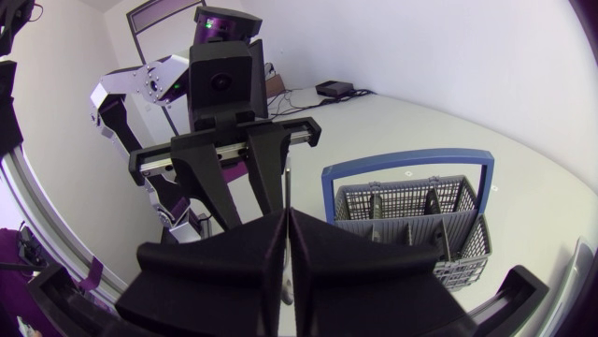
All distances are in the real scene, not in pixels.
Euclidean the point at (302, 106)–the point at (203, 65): 109 cm
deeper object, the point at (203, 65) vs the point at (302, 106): the point at (302, 106)
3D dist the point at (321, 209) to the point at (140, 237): 166 cm
